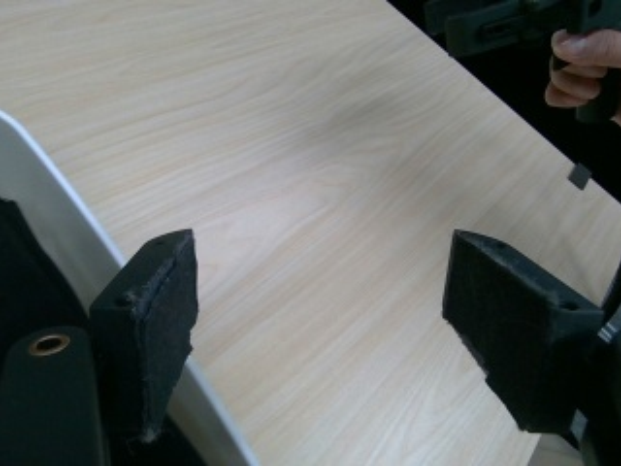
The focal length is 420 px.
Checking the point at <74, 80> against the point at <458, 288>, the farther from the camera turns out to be the point at <74, 80>.
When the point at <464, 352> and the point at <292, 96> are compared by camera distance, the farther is the point at <292, 96>.
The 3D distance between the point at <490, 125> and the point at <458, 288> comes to 46.6 centimeters.
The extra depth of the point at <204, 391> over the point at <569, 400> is 7.5 centimeters.
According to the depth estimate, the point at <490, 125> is 50.6 centimeters from the camera.
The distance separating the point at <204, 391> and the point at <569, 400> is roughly 11.5 centimeters.
